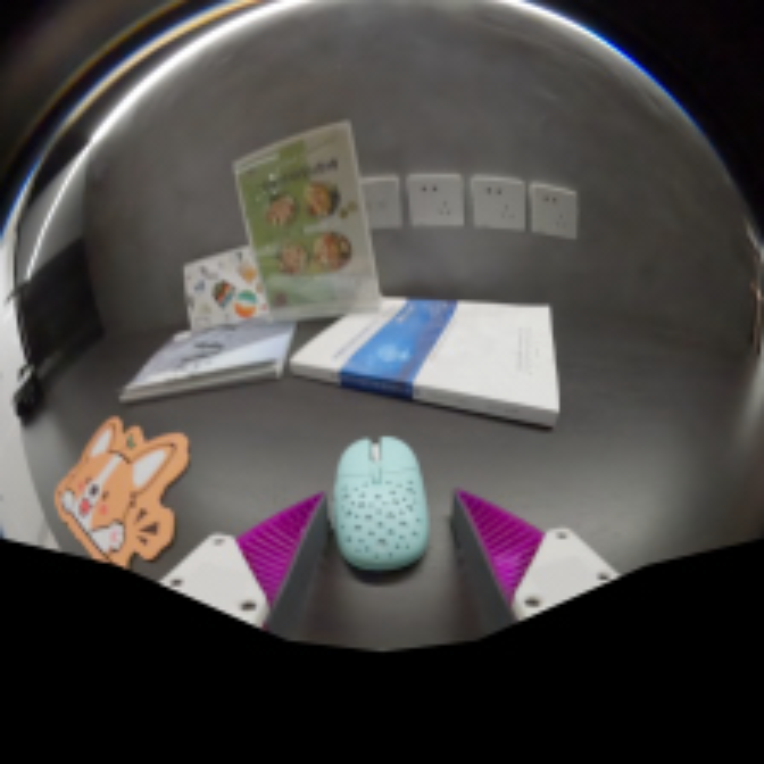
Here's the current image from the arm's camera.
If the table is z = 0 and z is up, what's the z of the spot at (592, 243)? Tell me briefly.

Measured up from the table, the spot at (592, 243) is at 141 millimetres.

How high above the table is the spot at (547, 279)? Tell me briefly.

Measured up from the table, the spot at (547, 279) is at 62 millimetres.

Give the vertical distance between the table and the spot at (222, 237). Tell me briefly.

The spot at (222, 237) is 186 millimetres above the table.

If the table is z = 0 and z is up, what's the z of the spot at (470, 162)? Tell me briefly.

The spot at (470, 162) is 259 millimetres above the table.

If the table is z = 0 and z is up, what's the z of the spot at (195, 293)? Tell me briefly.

The spot at (195, 293) is 85 millimetres above the table.

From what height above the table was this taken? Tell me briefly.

The lens's height over the table is 184 millimetres.

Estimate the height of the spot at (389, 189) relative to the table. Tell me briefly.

Relative to the table, the height of the spot at (389, 189) is 213 millimetres.

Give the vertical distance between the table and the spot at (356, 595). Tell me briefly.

The spot at (356, 595) is 0 millimetres above the table.

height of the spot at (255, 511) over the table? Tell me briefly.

Measured up from the table, the spot at (255, 511) is at 0 millimetres.

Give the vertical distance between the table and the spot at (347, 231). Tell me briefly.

Relative to the table, the height of the spot at (347, 231) is 151 millimetres.

